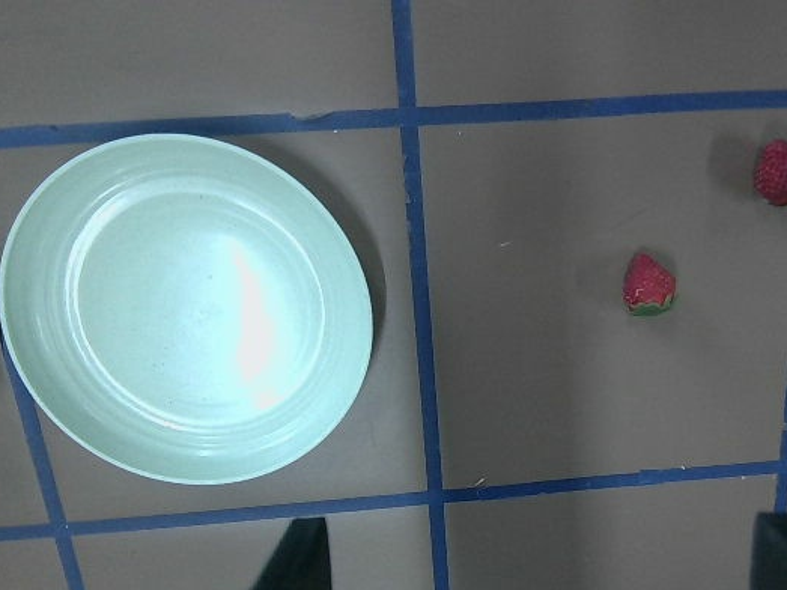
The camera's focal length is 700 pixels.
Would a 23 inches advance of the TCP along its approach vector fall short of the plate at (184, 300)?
no

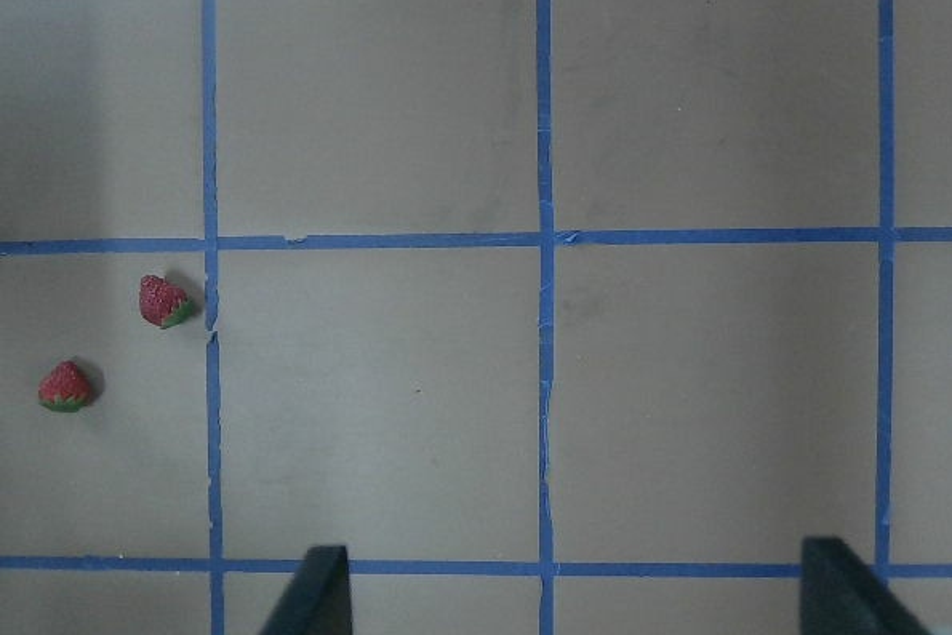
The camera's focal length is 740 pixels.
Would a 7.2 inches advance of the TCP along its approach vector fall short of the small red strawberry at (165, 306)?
yes

